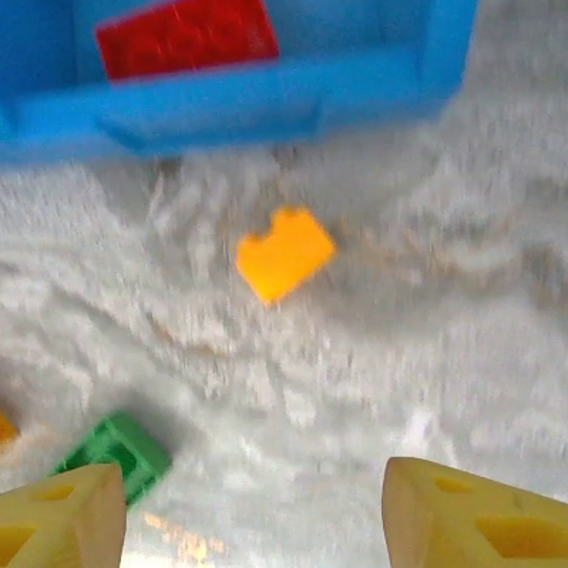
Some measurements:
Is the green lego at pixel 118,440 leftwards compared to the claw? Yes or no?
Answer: yes
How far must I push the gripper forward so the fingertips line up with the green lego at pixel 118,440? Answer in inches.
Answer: 3.6 in
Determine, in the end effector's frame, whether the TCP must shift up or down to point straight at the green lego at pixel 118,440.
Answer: down
